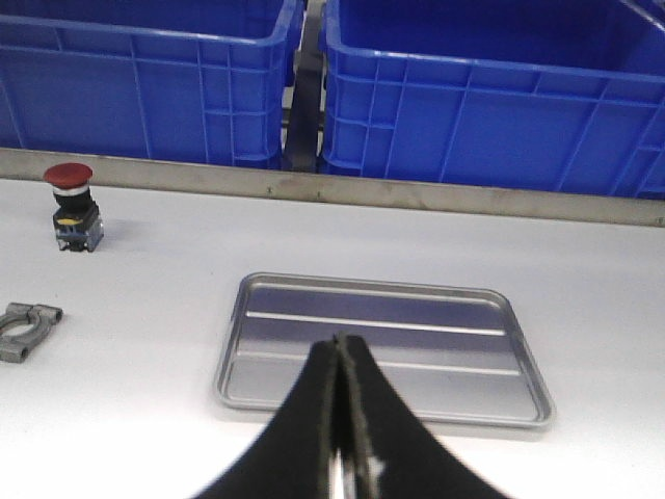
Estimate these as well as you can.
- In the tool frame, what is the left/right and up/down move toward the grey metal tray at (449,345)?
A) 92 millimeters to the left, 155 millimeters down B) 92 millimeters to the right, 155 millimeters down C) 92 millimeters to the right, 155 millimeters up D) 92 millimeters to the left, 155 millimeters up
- B)
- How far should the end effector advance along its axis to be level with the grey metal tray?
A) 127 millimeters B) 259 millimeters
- B)
